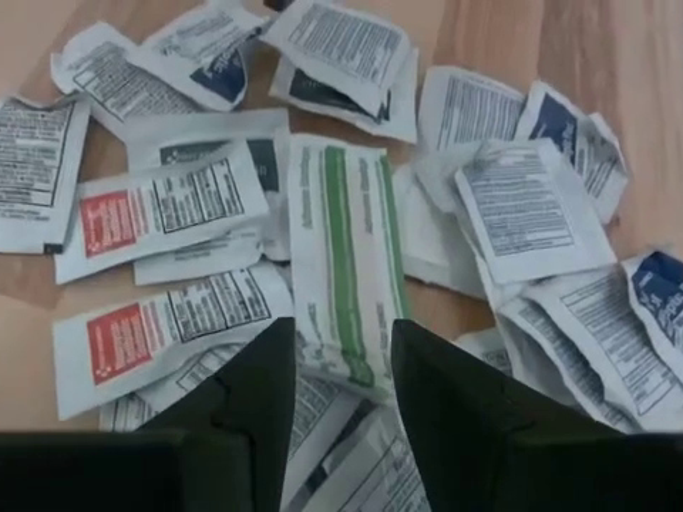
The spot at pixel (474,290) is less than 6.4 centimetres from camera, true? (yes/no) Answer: No
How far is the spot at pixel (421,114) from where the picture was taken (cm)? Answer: Around 16.9 centimetres
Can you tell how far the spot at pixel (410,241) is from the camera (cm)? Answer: Around 14.7 centimetres
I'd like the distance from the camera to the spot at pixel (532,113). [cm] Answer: Around 17.9 centimetres
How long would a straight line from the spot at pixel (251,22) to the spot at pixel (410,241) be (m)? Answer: Around 0.098 metres
